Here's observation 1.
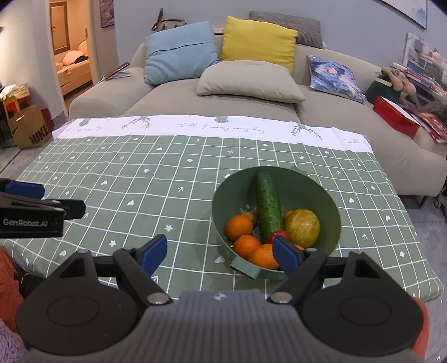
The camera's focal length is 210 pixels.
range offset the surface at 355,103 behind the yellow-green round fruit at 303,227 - 24 inches
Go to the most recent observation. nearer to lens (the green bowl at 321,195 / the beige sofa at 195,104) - the green bowl
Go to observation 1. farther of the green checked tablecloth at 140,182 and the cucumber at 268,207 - the green checked tablecloth
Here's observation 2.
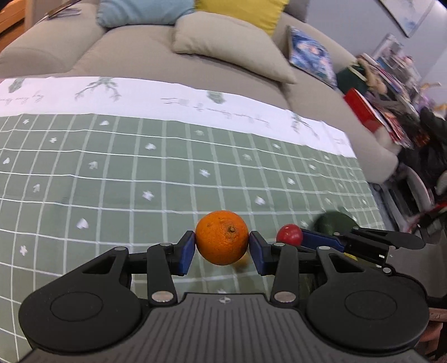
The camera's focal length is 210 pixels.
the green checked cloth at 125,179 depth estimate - 12 inches
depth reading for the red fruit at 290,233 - 8 inches
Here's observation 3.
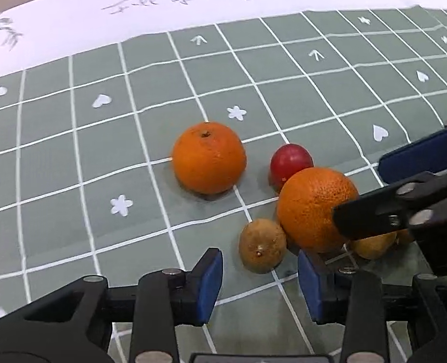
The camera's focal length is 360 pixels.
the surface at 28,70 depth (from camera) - 11 inches
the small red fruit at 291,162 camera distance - 8 inches
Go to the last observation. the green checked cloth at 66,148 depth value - 9 inches
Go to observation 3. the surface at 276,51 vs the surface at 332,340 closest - the surface at 332,340
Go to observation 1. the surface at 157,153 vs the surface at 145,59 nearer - the surface at 157,153
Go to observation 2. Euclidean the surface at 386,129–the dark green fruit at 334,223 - 45 inches
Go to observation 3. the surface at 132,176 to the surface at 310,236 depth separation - 2 inches
